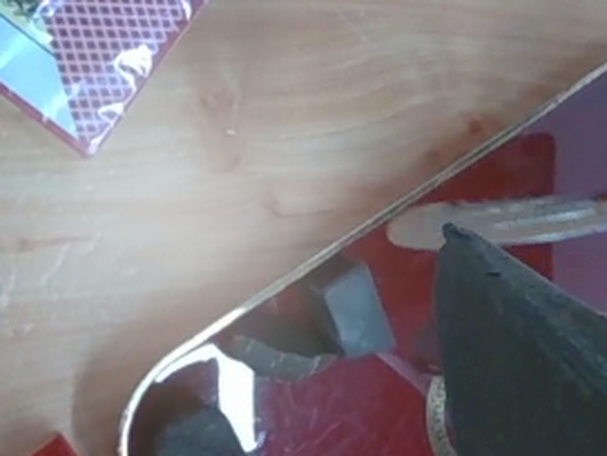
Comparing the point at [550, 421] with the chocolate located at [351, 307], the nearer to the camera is the point at [550, 421].
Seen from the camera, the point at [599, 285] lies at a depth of 35 cm.
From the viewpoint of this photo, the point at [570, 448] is 10 cm away.
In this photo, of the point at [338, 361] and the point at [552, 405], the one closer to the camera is the point at [552, 405].
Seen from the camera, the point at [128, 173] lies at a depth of 28 cm.
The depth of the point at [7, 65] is 24 cm.
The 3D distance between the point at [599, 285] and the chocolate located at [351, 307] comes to 11 cm.
